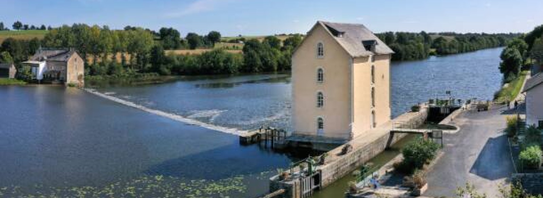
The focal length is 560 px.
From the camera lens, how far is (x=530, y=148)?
998 inches

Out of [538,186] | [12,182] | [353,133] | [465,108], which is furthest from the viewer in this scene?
[465,108]

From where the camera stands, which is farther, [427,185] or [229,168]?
[229,168]

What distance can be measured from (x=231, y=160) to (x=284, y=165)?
11.6 ft

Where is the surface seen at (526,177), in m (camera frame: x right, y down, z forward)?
(10.84, 3.34, 23.92)

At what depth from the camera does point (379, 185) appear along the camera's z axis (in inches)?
1008

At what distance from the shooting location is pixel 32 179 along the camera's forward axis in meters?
31.0

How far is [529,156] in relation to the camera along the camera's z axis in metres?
24.5

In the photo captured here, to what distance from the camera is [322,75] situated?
37062 mm

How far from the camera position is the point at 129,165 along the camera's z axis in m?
34.0

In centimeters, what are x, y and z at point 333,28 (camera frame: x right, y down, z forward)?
(406, -466, 3706)

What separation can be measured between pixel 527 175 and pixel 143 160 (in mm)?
22180

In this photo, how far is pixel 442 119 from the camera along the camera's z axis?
52.2 meters

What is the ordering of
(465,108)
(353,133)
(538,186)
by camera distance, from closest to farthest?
(538,186), (353,133), (465,108)

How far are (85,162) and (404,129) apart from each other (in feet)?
73.0

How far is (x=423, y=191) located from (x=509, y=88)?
138 feet

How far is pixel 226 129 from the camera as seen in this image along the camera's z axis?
46719 millimetres

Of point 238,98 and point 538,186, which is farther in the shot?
point 238,98

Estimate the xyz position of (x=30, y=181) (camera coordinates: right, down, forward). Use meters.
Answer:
(-13.07, 4.48, 30.52)

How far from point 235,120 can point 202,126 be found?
4546 mm

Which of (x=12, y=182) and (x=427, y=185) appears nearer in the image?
(x=427, y=185)

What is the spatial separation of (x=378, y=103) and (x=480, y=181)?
53.3 feet

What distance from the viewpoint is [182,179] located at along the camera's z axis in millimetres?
30641
